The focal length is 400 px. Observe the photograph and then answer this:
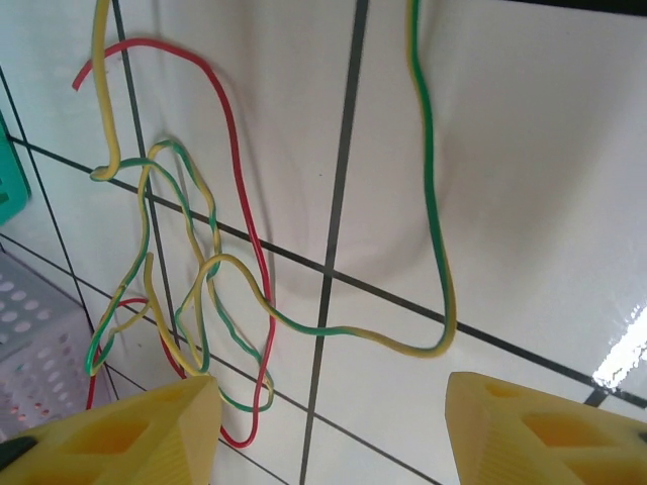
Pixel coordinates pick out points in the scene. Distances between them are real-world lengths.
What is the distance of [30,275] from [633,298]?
1.242 feet

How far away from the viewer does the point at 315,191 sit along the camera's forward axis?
145 millimetres

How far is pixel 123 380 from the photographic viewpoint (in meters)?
0.343

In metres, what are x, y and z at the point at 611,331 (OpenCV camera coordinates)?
(0.085, 0.025, 0.116)

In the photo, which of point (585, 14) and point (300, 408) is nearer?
point (585, 14)

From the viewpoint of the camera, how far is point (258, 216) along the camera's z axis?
165mm

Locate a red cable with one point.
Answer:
[234,151]

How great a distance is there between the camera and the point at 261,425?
10.09 inches

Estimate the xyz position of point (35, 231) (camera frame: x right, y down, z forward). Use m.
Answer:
(-0.206, -0.011, 0.283)

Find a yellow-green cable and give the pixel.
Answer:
(430, 181)

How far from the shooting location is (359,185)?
135 mm

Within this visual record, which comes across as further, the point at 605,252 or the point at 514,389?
the point at 605,252

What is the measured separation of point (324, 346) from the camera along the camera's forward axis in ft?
0.608

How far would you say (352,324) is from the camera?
169mm

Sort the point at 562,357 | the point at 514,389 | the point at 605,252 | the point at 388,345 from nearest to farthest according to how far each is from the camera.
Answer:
the point at 514,389, the point at 605,252, the point at 562,357, the point at 388,345

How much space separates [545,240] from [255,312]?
0.441 feet

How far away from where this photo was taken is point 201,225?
187mm

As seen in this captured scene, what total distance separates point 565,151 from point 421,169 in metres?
0.038

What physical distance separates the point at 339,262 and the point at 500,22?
0.093 metres
